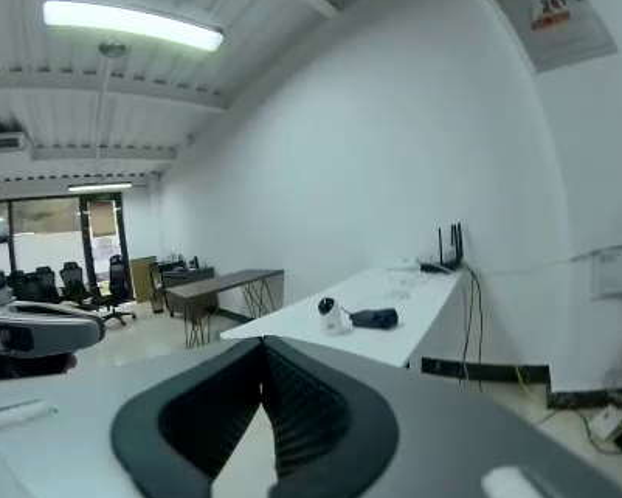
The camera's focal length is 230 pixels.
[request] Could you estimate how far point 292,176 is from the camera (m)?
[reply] 1.908 m
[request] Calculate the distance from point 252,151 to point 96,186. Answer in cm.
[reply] 304.5 cm
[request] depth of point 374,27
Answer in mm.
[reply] 1185 mm
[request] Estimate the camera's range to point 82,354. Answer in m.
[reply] 1.835 m
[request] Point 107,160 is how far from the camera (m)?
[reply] 2.623 m
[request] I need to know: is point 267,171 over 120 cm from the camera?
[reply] yes
